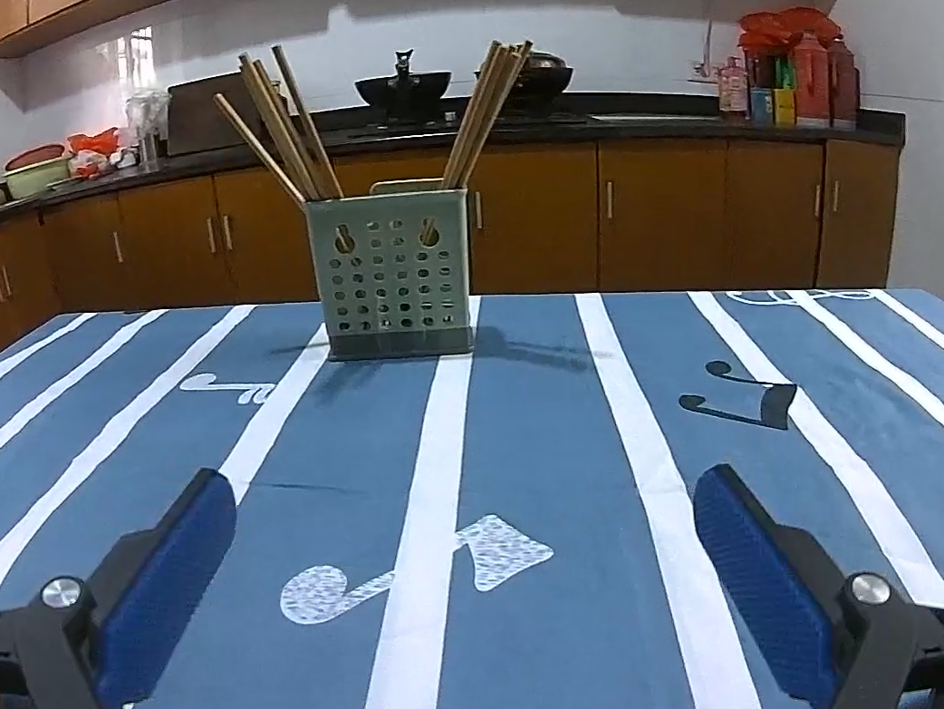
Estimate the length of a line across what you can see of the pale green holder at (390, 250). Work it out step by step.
Real size ≈ 13.0 cm
Opposite edges: (315, 273), (467, 265)
Size in pixels = sqrt((467 - 315)^2 + (273 - 265)^2) = 152 px
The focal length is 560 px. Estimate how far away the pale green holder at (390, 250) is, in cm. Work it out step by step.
Depth = focal length * real size / size in pixels = 560 * 13.0 / 152 = 47.9 cm
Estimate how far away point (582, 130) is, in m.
1.517
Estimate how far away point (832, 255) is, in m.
1.640
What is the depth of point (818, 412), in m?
0.352
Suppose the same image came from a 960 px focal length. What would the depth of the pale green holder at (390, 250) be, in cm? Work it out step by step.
Depth = focal length * real size / size in pixels = 960 * 13.0 / 152 = 82.1 cm
